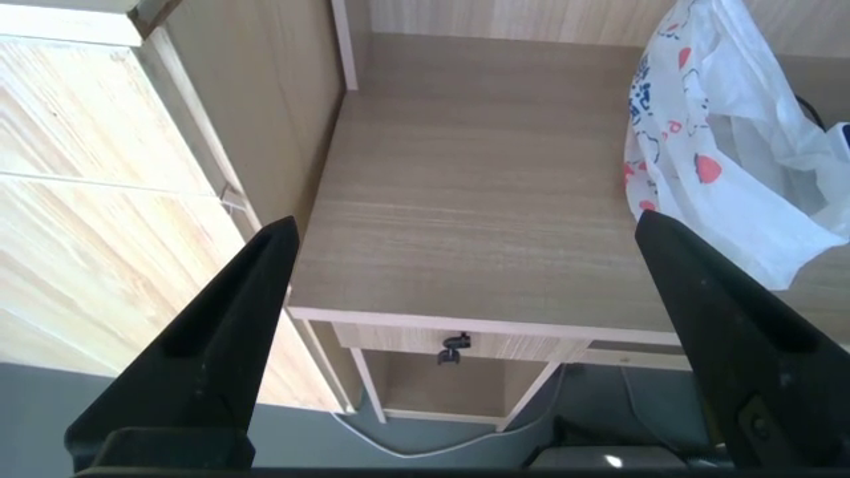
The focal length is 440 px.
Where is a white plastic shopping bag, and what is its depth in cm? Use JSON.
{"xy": [753, 138], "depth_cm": 52.8}
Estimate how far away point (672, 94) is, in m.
0.439
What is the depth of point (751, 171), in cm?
51.3
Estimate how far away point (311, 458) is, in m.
0.979
